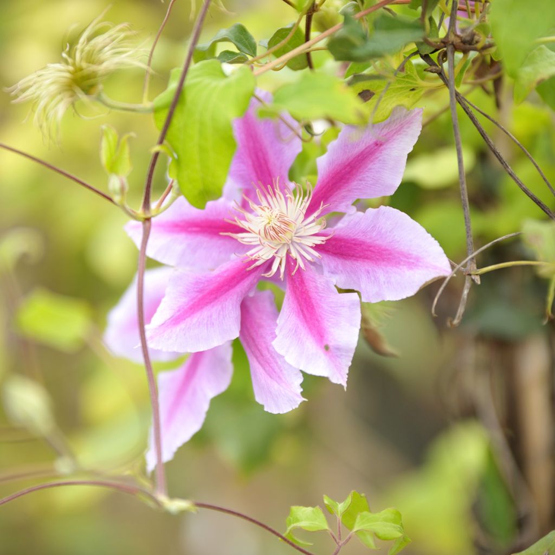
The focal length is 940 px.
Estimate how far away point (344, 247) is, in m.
0.329
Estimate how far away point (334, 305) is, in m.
0.317
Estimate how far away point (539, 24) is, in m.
0.292
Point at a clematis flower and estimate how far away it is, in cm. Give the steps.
Position in the image: (288, 258)
Edge pixels: (160, 380), (418, 133)
Apparent size = √((418 - 160)² + (380 - 133)²) = 357 px
Real size ≈ 12.7 cm
Depth = focal length · real size / apparent size = 940 · 12.7 / 357 = 33.4 cm
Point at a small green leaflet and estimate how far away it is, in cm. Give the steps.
Position in the image: (205, 126)
Edge pixels: (192, 205), (213, 59)
Apparent size = √((213 - 192)² + (205 - 59)²) = 148 px
Real size ≈ 4.7 cm
Depth = focal length · real size / apparent size = 940 · 4.7 / 148 = 29.9 cm
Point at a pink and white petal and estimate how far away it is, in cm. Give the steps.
Position in the image: (382, 255)
Edge pixels: (317, 249), (448, 260)
Apparent size = √((448 - 317)² + (260 - 249)²) = 131 px
Real size ≈ 4.4 cm
Depth = focal length · real size / apparent size = 940 · 4.4 / 131 = 31.6 cm
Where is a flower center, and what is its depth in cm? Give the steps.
Position in the image: (281, 228)
Edge pixels: (235, 221), (329, 236)
Apparent size = √((329 - 235)² + (236 - 221)²) = 95 px
Real size ≈ 3.5 cm
Depth = focal length · real size / apparent size = 940 · 3.5 / 95 = 34.6 cm
